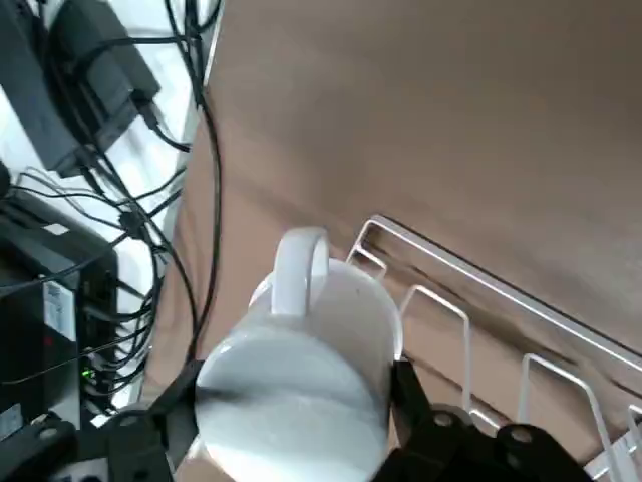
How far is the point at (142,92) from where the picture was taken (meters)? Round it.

0.33m

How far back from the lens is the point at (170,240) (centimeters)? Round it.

39cm

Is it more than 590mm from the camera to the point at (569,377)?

nope

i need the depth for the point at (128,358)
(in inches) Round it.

18in

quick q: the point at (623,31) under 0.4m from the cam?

yep

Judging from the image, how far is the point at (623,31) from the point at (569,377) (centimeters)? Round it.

21cm

